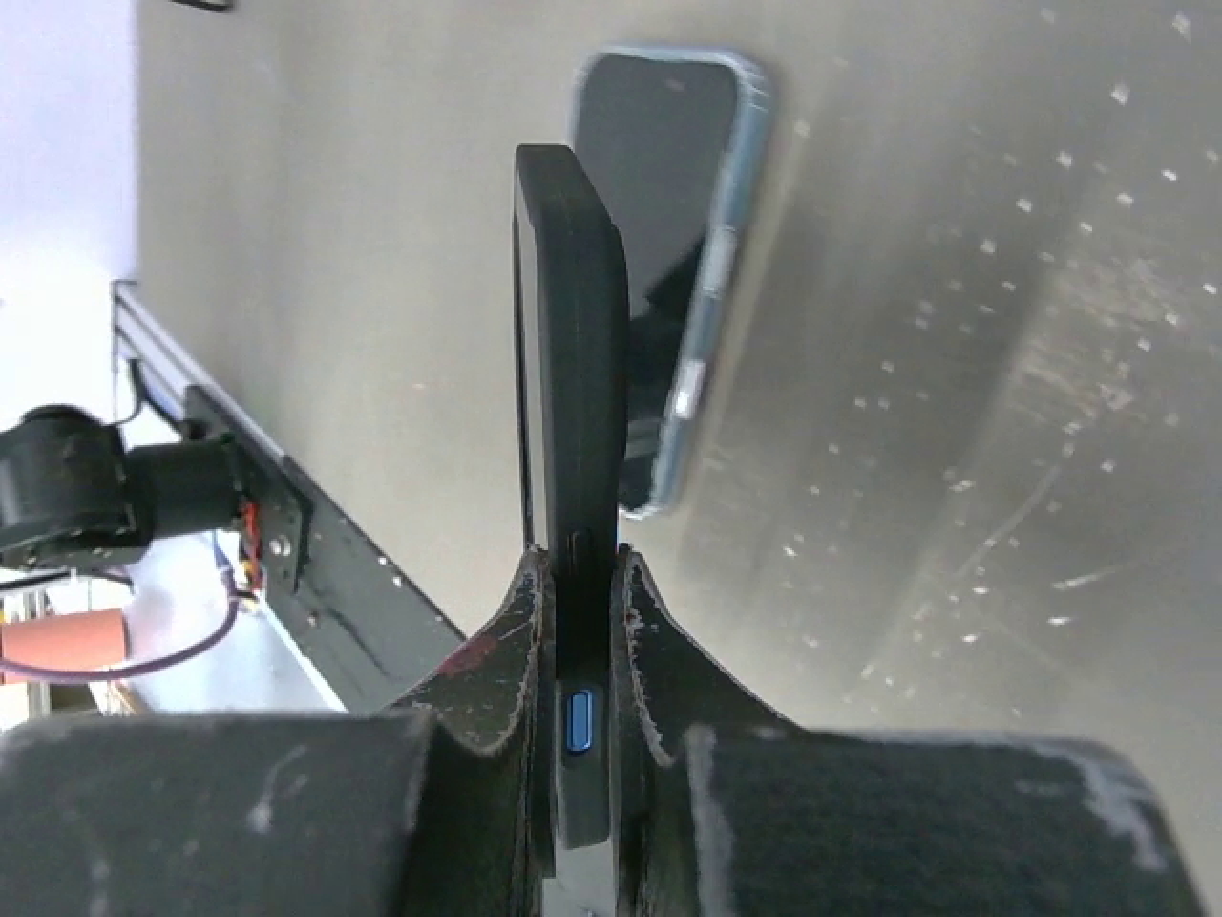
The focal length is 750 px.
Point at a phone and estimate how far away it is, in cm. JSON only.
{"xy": [673, 119], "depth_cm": 22.8}
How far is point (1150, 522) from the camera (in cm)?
16.7
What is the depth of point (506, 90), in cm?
29.3
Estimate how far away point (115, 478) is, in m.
0.437
